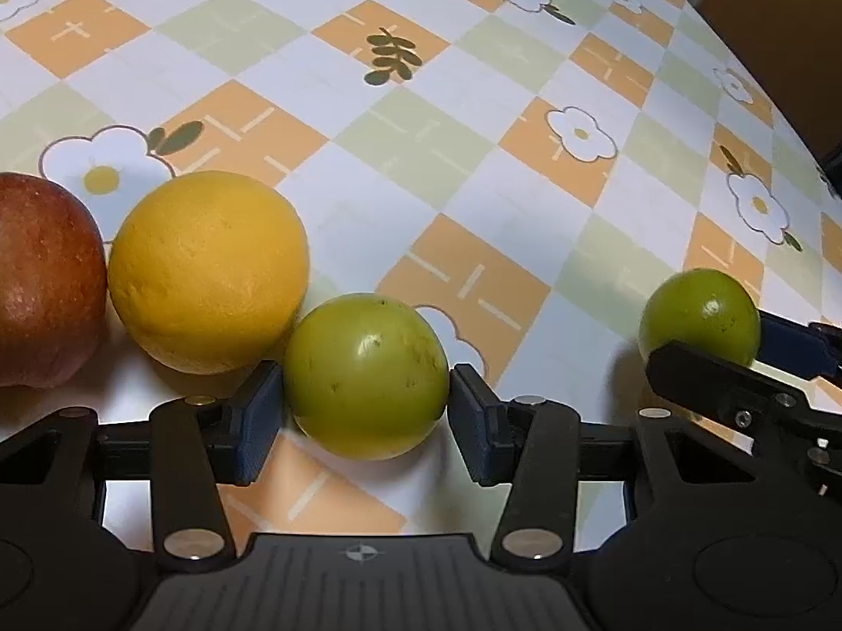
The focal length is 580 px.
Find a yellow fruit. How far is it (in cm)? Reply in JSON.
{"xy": [210, 262], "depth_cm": 13.8}
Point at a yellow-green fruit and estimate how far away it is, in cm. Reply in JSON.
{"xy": [701, 308], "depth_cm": 16.3}
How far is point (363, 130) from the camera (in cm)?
24.6
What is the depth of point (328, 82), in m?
0.257
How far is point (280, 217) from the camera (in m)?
0.155
